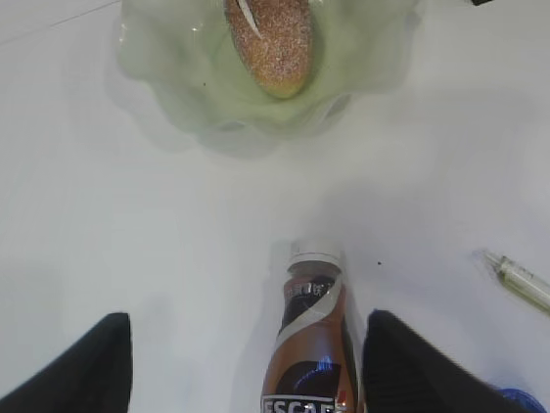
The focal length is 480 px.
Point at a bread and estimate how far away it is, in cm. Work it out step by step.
Location: (272, 29)
Edge pixels: (237, 48), (311, 48)
Apparent span = 311 - 237 = 74 px
Actual span ≈ 5.4 cm
Depth = focal length × actual span / apparent span = 480 × 5.4 / 74 = 35.0 cm
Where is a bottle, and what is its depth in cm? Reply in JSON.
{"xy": [309, 396], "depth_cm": 24.1}
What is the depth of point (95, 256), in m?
0.353
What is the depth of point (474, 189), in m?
0.325
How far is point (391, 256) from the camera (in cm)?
31.7
